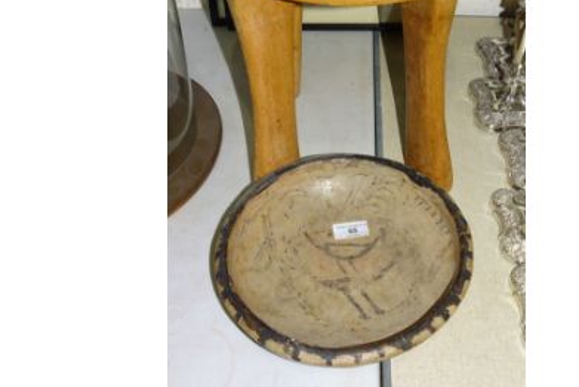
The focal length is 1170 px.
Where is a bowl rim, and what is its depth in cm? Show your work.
Location: (345, 352)
Opposite edges: (212, 278), (467, 283)
Size in pixels = √((467 − 212)² + (283 − 278)²) = 255 px
True size ≈ 23.3 cm
Depth = focal length × true size ÷ size in pixels = 1170 × 23.3 ÷ 255 = 106.9 cm
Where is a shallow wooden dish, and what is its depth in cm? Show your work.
Location: (341, 273)
Opposite edges: (213, 267), (471, 252)
Size in pixels = √((471 − 213)² + (267 − 252)²) = 258 px
True size ≈ 26.1 cm
Depth = focal length × true size ÷ size in pixels = 1170 × 26.1 ÷ 258 = 118.4 cm
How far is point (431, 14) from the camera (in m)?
1.167
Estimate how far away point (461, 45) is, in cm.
156.3
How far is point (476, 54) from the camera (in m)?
1.544
